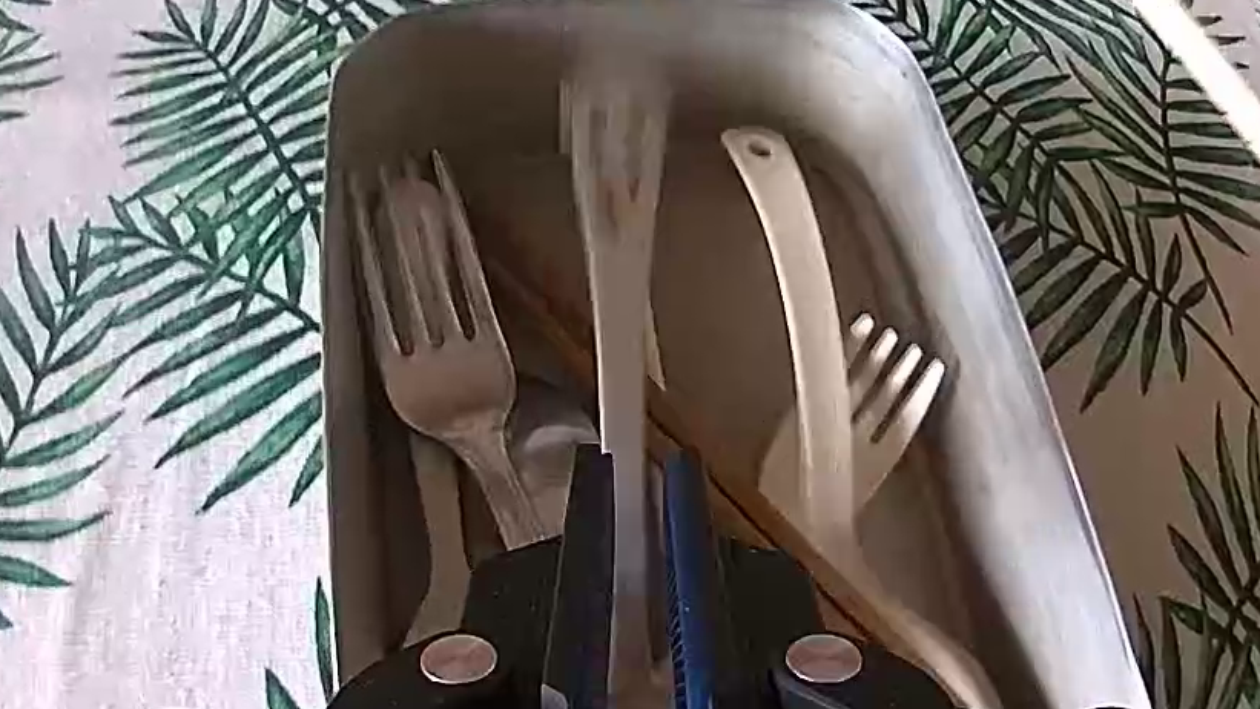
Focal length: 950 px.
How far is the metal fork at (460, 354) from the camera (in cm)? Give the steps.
Actual span ≈ 2.7 cm
Edges: (382, 380), (505, 341)
Apparent span = √((505 - 382)² + (380 - 341)²) = 129 px
Distance from the camera = focal length · actual span / apparent span = 950 · 2.7 / 129 = 19.9 cm
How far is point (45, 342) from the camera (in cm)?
19.5
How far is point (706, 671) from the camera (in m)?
0.079
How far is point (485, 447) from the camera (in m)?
0.183
